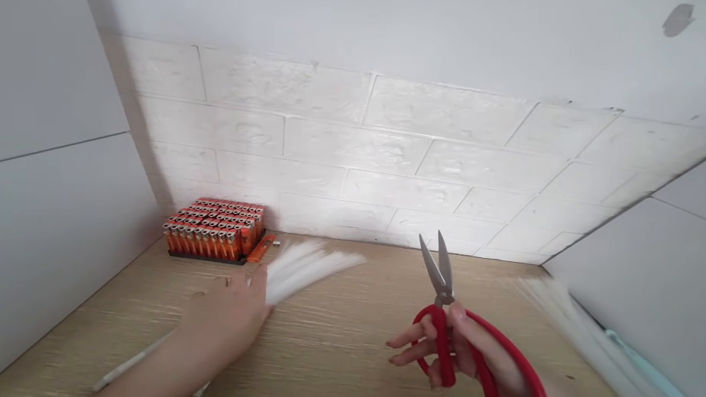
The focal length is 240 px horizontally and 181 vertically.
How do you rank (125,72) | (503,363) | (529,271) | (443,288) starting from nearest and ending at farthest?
1. (503,363)
2. (443,288)
3. (125,72)
4. (529,271)

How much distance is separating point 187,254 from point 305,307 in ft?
0.701

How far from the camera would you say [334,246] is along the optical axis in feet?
1.426

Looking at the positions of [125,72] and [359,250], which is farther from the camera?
[359,250]

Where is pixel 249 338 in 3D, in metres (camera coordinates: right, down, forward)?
(-0.093, 0.167, 0.200)

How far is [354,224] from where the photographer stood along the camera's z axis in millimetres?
449

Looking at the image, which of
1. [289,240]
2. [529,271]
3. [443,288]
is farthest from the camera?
[529,271]

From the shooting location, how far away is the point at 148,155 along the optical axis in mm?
359

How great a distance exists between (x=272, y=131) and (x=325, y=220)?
217 millimetres

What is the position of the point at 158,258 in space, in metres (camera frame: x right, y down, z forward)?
(-0.302, 0.123, 0.347)

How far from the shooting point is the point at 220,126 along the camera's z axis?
0.327 metres

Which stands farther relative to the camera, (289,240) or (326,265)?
(289,240)

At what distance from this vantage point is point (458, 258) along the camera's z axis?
0.492 meters

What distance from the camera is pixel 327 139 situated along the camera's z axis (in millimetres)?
339

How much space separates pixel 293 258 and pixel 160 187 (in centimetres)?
28.9

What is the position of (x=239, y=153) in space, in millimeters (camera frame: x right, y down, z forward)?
(-169, -89, 354)

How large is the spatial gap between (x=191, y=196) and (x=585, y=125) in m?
0.600

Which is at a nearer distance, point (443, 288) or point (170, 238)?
point (443, 288)

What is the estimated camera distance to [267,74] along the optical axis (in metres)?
0.289

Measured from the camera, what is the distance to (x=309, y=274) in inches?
13.93

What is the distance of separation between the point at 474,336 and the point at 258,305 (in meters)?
0.198

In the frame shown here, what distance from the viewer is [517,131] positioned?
13.41 inches

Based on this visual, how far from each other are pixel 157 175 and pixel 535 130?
1.872 feet
